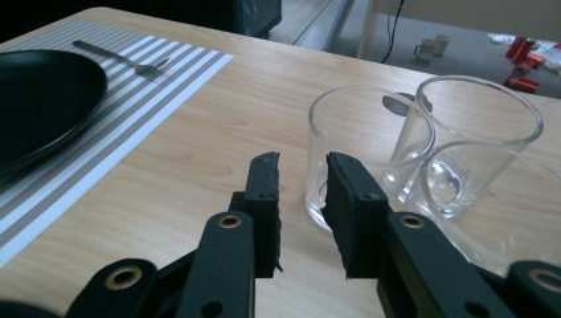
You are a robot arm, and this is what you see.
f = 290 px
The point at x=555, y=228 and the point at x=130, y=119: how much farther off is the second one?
~88 millimeters
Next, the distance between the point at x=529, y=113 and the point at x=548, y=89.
~1938 millimeters
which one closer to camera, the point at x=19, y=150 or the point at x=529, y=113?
the point at x=529, y=113
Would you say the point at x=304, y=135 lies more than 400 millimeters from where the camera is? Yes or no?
no
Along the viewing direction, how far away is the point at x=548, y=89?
~1560 millimeters
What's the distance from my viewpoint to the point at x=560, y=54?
~1735 millimeters
